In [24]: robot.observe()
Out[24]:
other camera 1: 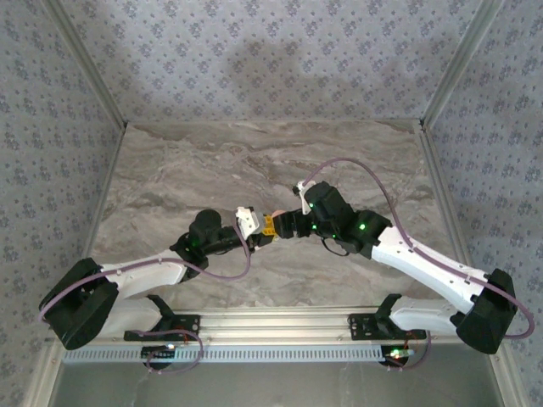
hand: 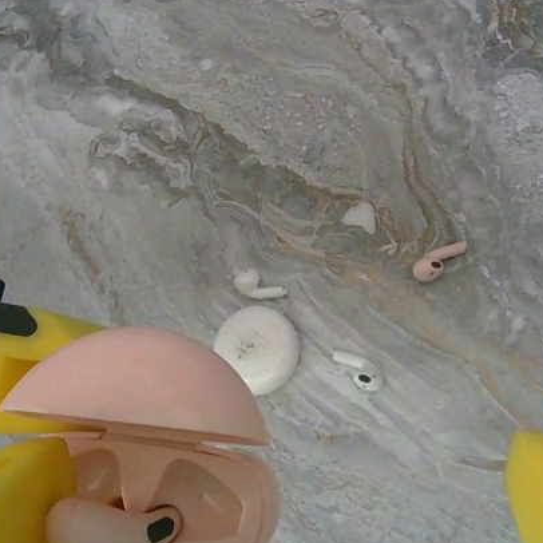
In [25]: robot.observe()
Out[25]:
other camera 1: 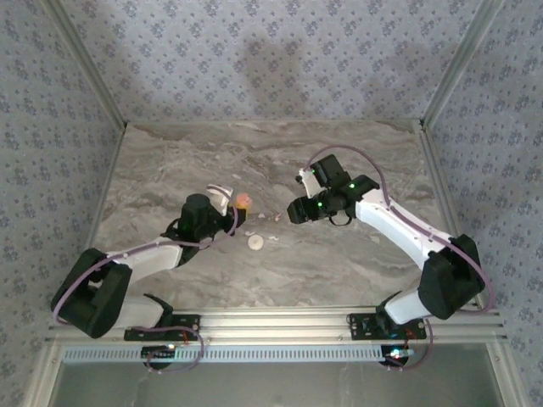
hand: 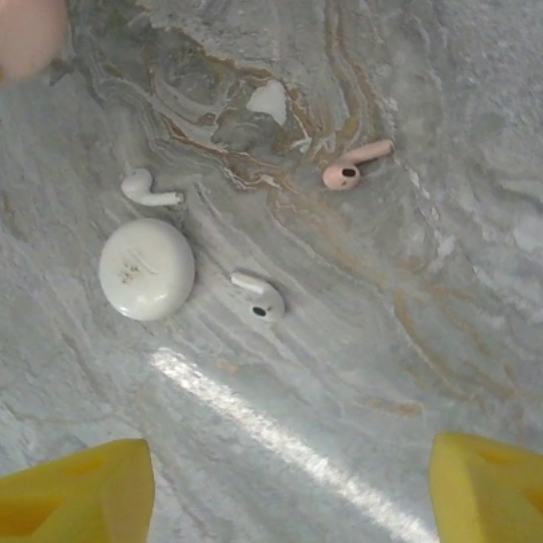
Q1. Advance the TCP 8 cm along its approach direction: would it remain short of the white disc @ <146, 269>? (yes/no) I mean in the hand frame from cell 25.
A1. Yes

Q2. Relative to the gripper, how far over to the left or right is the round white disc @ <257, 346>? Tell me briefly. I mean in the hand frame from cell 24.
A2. 1.6 cm left.

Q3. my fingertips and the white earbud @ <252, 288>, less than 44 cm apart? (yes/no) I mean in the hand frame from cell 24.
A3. Yes

